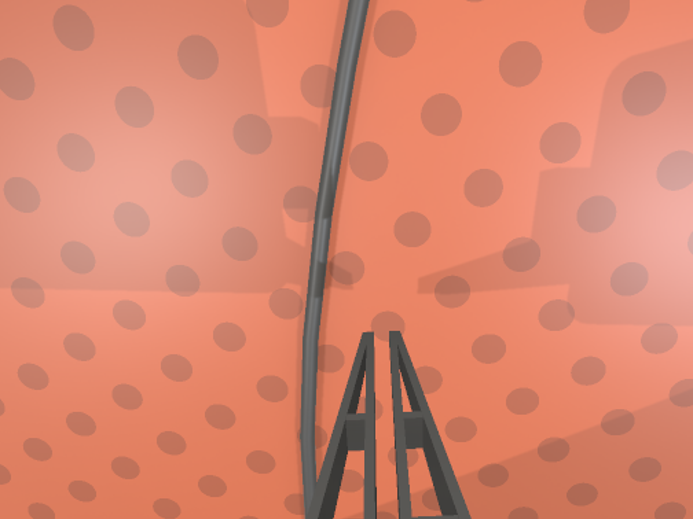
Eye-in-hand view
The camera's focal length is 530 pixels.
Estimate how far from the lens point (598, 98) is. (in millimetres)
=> roughly 110 millimetres
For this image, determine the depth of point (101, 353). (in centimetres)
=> roughly 14.9 centimetres
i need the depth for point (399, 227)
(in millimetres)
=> roughly 126 millimetres
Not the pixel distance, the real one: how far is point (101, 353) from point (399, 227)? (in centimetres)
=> roughly 8.9 centimetres
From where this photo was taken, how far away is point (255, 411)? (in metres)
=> roughly 0.150 metres
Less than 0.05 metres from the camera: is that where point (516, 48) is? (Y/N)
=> N
